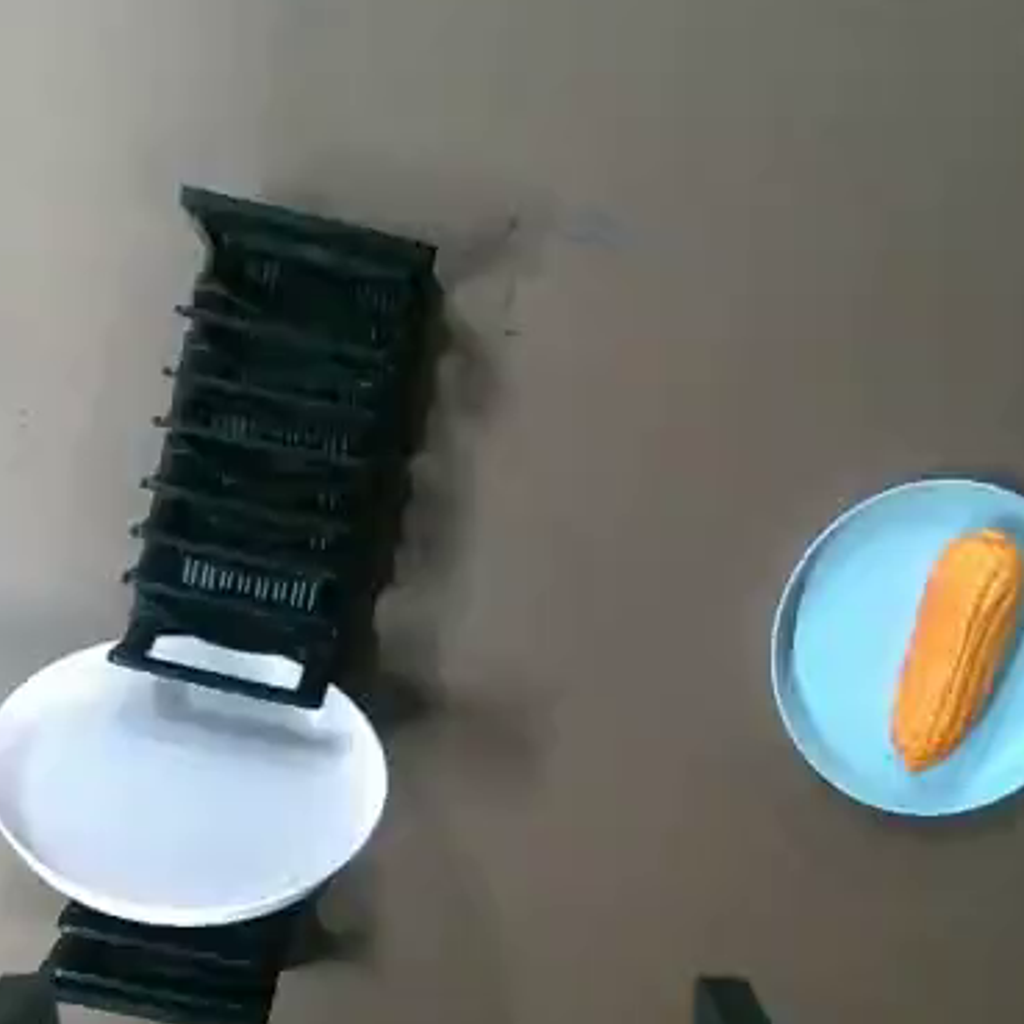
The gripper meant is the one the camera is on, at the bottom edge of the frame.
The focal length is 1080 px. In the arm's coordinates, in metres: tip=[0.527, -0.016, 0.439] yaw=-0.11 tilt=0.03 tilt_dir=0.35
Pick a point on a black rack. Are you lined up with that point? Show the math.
Black rack: at (292, 423)
Spot straight below the gripper: (410, 627)
Offset right in the picture ≈ -0.057 m
Offset up in the picture ≈ 0.108 m
Picture right, in the arm's axes = (cos(yaw), sin(yaw)) = (cos(-0.11), sin(-0.11)) = (0.994, -0.110)
Picture up, in the arm's axes = (-sin(yaw), cos(yaw)) = (0.110, 0.994)
Move = offset right × picture right + offset up × picture up = -0.057 × (0.994, -0.110) + 0.108 × (0.110, 0.994) = (-0.045, 0.114) m
Target = tip + move = (0.527, -0.016) + (-0.045, 0.114) = (0.482, 0.098) m
Length of the move = √((-0.045)² + 0.114²) = 0.123 m
Lined up (within 0.02 m)? 0.123 ≥ 0.02, so no
